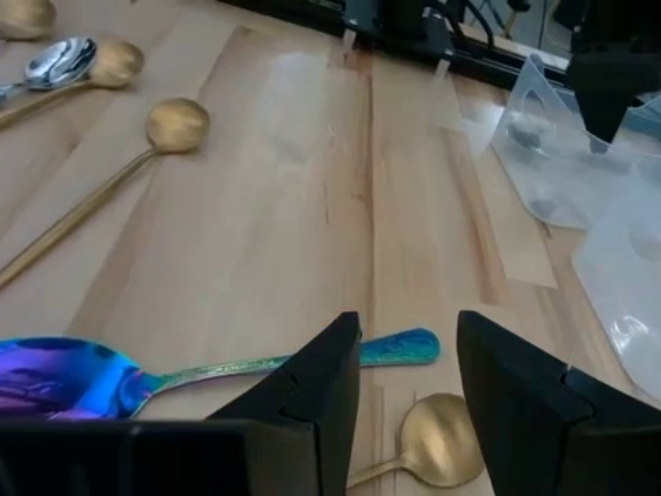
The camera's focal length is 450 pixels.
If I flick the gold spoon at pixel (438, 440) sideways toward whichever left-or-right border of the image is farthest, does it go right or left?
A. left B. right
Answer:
A.
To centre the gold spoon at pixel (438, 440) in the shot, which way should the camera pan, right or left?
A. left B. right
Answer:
B.
